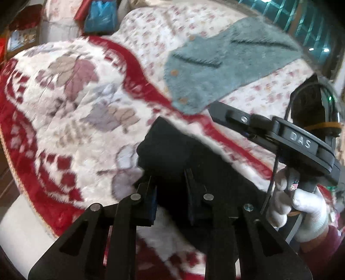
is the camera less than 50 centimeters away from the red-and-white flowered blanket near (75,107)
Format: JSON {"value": true}
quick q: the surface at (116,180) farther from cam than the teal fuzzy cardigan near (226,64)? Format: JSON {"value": false}
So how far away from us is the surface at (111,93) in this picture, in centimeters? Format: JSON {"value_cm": 34.6}
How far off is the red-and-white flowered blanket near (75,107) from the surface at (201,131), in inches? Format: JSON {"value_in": 12.8}
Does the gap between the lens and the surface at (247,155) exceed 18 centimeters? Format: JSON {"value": true}
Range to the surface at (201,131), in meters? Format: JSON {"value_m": 0.343}
